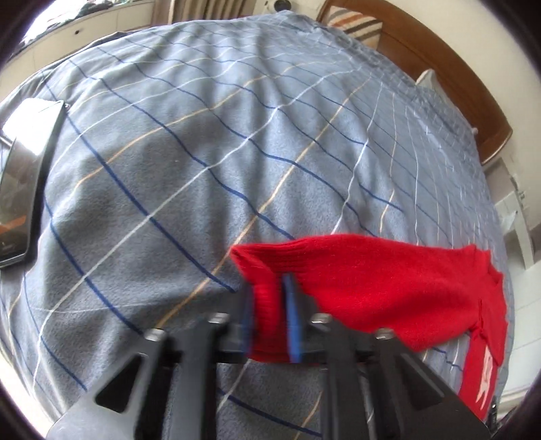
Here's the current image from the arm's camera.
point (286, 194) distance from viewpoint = 13.7 cm
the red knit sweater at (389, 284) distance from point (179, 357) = 12.8 cm
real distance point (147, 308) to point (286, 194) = 10.6 cm
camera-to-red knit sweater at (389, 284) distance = 11.8 cm
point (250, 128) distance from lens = 15.8 cm
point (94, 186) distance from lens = 8.4 cm
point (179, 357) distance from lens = 6.2 cm
